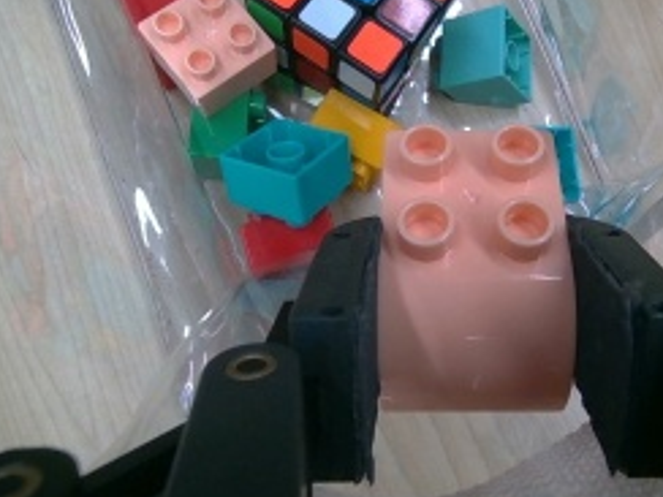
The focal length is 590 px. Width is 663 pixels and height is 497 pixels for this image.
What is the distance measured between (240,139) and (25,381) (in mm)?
116

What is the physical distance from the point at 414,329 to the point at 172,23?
0.152 meters

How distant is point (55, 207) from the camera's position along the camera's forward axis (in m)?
0.239

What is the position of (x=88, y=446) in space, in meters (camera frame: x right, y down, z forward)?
(-0.085, 0.070, 0.229)

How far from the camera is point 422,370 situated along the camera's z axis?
0.090 metres

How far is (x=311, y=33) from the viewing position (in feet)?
0.636

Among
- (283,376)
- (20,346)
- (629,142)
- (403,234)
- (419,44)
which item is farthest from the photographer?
(629,142)

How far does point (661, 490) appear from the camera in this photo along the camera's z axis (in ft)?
0.243

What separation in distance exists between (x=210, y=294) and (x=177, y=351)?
0.078ft

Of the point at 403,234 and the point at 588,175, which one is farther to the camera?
the point at 588,175

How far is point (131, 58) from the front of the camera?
24.8cm

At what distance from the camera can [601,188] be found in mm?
252

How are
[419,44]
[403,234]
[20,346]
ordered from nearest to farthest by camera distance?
1. [403,234]
2. [419,44]
3. [20,346]

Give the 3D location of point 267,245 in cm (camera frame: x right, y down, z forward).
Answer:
(-2.1, -0.1, 21.0)

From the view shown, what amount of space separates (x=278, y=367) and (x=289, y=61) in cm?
17.1

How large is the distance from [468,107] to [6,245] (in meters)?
0.188

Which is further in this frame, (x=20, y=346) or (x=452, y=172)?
(x=20, y=346)

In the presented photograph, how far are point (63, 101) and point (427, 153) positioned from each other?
181 mm

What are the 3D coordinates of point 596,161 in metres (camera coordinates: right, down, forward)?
(0.120, -0.040, 0.253)

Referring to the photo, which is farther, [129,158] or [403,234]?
[129,158]

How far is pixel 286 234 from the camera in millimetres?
211

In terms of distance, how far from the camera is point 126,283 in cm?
23.7

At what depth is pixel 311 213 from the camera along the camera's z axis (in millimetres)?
199
